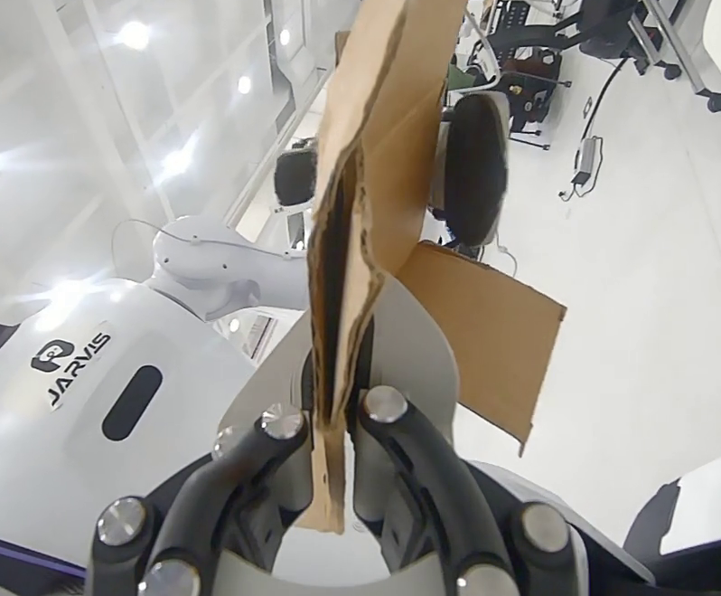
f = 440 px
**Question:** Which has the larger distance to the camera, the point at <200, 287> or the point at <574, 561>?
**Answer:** point at <200, 287>

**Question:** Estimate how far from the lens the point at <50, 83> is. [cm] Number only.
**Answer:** 355.7

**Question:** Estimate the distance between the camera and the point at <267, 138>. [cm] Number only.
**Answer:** 625.0

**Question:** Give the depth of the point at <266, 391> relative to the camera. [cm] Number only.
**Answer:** 10.1

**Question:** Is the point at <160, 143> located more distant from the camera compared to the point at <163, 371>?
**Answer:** Yes

